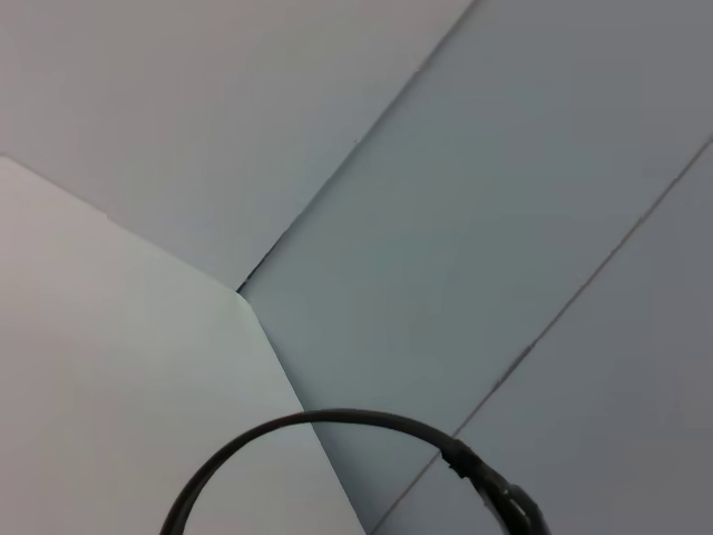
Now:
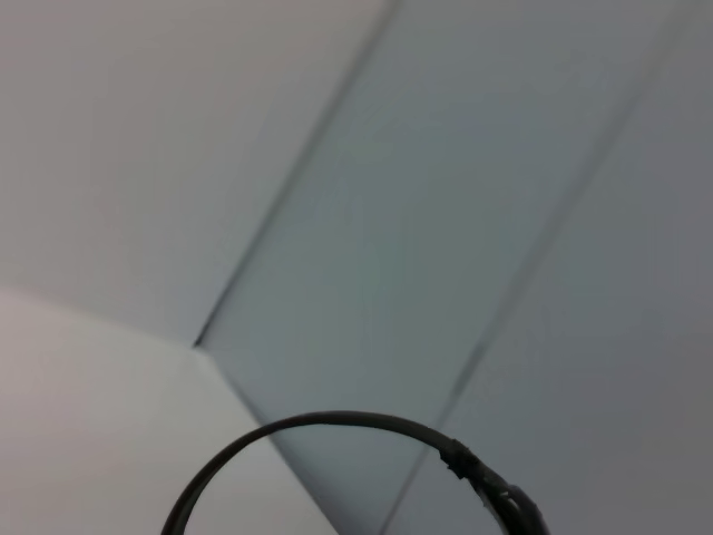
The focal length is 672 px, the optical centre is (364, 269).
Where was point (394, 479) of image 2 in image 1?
[414, 460]
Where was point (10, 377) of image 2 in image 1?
[68, 277]
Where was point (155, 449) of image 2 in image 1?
[190, 377]
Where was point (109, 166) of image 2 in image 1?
[197, 96]
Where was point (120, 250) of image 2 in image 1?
[189, 180]
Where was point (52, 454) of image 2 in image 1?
[97, 357]
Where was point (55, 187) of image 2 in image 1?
[141, 105]
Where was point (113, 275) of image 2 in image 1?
[176, 204]
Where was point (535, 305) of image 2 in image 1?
[597, 320]
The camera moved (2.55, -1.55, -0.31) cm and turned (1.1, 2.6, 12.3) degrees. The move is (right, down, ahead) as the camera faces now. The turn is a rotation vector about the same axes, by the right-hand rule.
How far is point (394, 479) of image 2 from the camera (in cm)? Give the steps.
In image 1: (414, 460)
Lens distortion: small
With the camera's turn undone = (414, 460) rotated by (-1.1, -2.6, -12.3) degrees = (425, 461)
Shift in x = 425 - 394 = 31 px
Pixels from centre = 425 - 364 = 61 px
Depth = (focal length · move right - pixels from centre · move ahead) / shift = (672 · 2.55 - 61 · (-0.31)) / 31 = (1713.6 - (-18.91)) / 31 = 1732.51 / 31 = 55.9 cm
